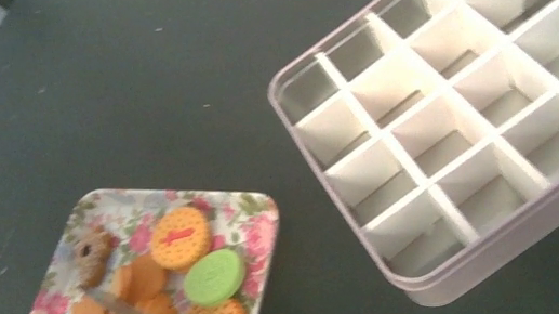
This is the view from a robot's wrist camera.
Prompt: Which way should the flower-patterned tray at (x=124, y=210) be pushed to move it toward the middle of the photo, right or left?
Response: right

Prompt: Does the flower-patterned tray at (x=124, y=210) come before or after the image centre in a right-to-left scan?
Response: after

